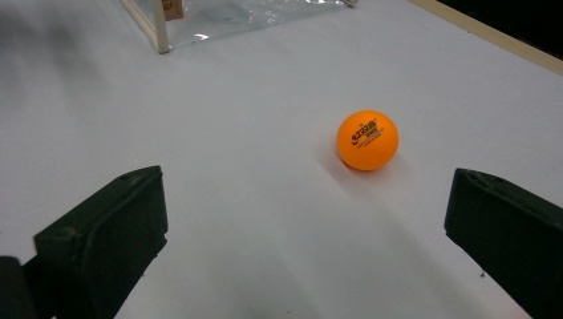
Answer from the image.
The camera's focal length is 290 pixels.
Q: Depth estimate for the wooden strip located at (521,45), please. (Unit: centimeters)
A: Depth: 37.4 cm.
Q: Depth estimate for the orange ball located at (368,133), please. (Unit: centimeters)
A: Depth: 17.5 cm.
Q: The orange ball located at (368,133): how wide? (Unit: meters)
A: That'd be about 0.038 m.
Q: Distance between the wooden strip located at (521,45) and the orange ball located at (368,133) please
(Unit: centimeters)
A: Around 35.3 cm, point to point.
